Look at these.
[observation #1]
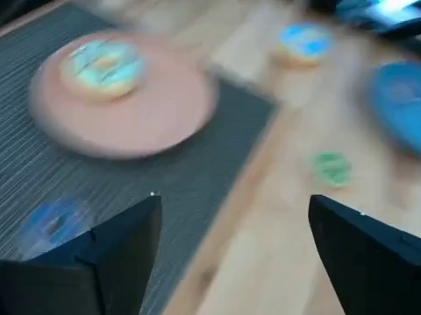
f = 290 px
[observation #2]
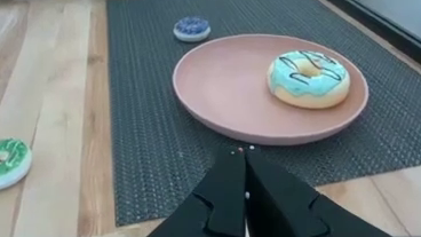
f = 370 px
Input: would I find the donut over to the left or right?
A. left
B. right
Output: B.
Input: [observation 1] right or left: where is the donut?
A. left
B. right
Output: A.
